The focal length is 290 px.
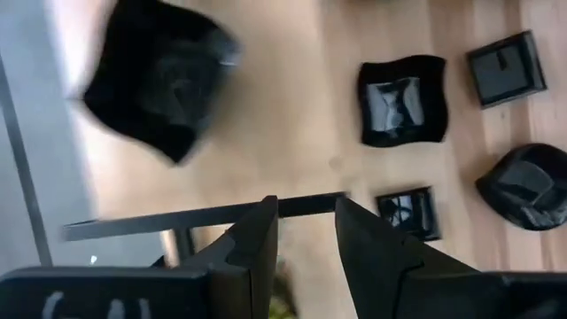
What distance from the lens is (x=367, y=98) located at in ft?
1.03

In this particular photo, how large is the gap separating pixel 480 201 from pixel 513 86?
0.415 ft

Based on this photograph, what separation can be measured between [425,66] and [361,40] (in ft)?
0.25

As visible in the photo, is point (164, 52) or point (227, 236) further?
point (164, 52)

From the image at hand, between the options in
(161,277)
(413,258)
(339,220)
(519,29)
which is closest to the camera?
(161,277)

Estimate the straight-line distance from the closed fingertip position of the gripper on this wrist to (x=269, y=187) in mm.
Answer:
92

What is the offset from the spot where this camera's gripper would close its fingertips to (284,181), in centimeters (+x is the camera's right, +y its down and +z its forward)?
(-1.1, -0.6, 8.8)

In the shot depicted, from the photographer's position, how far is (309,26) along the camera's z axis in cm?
18.5

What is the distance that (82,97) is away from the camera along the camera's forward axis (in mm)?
167

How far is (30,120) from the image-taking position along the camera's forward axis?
1298 millimetres

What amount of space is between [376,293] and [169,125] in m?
0.15

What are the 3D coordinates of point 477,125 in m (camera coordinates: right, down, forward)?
(0.211, -0.040, 0.311)

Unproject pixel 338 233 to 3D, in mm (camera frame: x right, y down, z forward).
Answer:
(19, 25, 102)

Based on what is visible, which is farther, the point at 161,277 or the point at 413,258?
the point at 413,258

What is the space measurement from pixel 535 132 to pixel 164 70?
0.37m

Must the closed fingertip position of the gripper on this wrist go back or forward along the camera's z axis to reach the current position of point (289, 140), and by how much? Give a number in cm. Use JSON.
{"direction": "forward", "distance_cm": 8.5}

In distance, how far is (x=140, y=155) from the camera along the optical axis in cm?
21.2

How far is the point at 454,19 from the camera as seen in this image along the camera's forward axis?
0.993 ft

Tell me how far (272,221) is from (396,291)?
3.6 centimetres

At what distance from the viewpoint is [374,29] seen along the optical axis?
0.32m

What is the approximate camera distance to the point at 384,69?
0.31 meters

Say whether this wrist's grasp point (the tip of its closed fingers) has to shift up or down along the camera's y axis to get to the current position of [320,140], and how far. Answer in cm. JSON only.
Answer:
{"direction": "up", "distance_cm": 3.4}

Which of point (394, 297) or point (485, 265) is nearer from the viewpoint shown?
point (394, 297)

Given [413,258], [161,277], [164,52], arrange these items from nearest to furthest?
[161,277] < [413,258] < [164,52]

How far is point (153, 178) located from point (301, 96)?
0.12 meters

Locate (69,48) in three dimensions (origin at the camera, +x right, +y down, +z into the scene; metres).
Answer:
(-0.160, -0.085, 0.211)

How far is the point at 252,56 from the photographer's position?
0.19 metres
